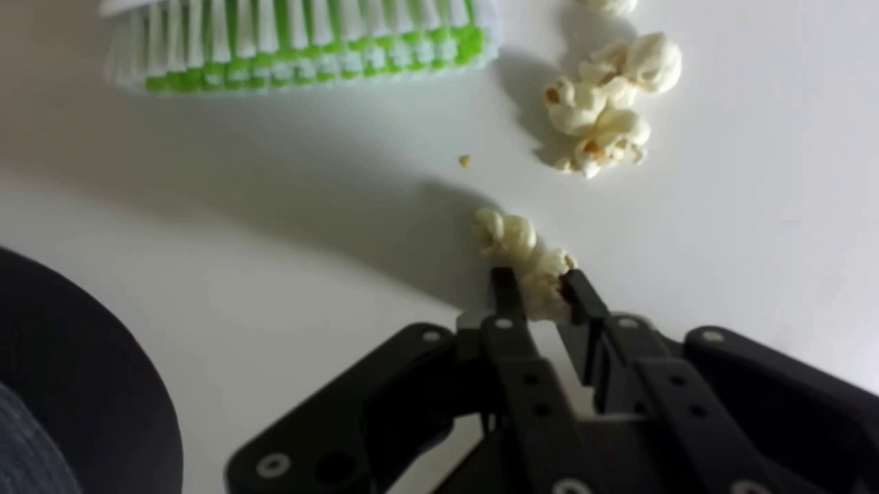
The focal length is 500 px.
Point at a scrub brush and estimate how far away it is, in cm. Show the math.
Position in the image: (193, 45)
Opposite edges: (110, 46), (498, 46)
Size in the image = 498 - 110 = 388 px
Actual size ≈ 9.9 cm
Distance = focal length × actual size / size in the image = 500 × 9.9 / 388 = 12.8 cm
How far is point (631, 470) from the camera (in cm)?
8.3
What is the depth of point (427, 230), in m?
0.168
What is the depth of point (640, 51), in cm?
14.9
